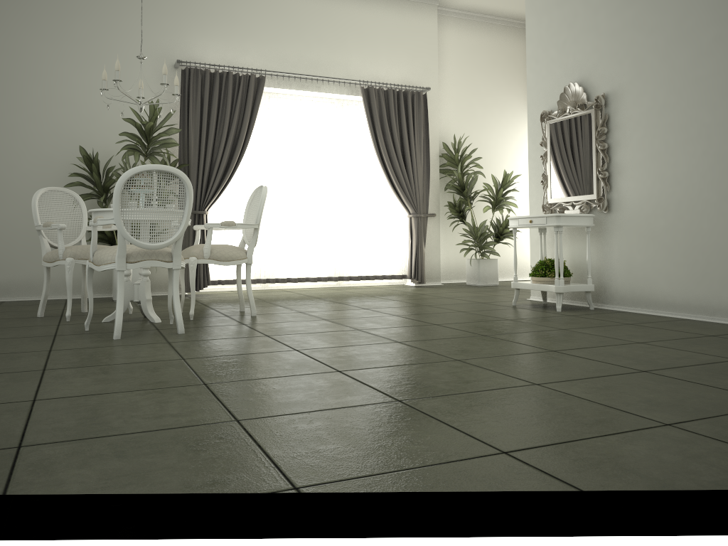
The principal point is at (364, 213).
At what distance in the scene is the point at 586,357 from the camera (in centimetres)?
307

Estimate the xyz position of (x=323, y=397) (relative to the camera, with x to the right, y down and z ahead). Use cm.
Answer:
(-15, 68, 232)

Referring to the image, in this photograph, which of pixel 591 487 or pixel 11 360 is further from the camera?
pixel 11 360

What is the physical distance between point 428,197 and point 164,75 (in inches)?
175

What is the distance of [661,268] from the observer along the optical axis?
15.9ft

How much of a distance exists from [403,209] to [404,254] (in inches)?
24.1

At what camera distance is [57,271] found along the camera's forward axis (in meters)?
6.70

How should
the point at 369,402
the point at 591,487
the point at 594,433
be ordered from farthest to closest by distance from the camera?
the point at 369,402, the point at 594,433, the point at 591,487

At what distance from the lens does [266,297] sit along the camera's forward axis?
264 inches

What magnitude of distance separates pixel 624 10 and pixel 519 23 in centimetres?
469

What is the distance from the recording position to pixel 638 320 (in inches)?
177

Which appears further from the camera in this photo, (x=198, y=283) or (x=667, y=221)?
(x=198, y=283)

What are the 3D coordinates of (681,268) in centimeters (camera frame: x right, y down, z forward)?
(237, 41, 468)

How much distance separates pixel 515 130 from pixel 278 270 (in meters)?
4.36

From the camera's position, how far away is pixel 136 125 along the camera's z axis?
6.24 m

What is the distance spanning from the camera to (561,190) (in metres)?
5.77

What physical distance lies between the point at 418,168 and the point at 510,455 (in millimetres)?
6714

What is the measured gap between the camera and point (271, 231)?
300 inches

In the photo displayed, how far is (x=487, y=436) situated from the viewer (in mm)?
1835

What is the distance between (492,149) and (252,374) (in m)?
7.30

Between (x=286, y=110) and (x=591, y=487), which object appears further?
(x=286, y=110)

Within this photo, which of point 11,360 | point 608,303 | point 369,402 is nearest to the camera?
point 369,402

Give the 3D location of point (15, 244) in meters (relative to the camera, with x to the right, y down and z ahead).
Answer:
(-3.64, 0.33, 6.55)
